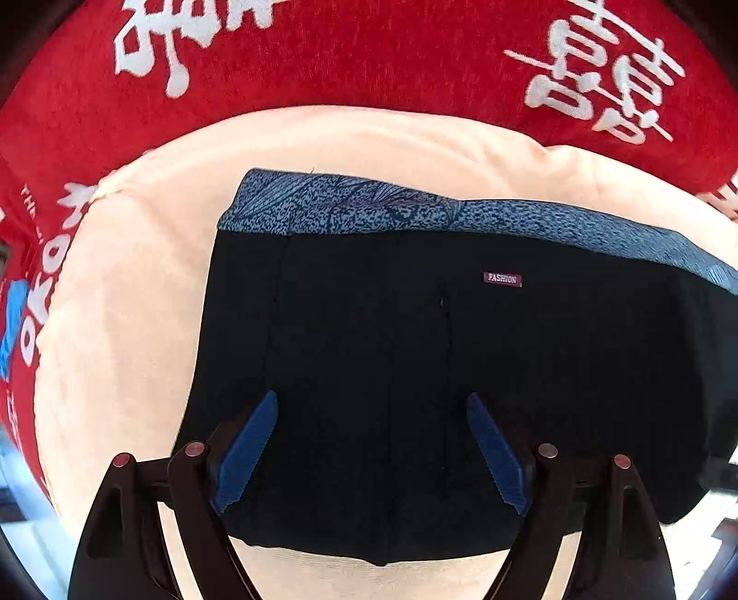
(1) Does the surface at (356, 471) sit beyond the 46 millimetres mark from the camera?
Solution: Yes
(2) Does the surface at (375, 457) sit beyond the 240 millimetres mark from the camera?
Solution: No
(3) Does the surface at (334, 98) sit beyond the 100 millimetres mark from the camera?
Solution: Yes
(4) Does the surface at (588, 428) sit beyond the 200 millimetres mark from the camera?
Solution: No
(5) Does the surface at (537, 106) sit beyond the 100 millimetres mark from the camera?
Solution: Yes
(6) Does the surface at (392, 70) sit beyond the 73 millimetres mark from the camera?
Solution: Yes
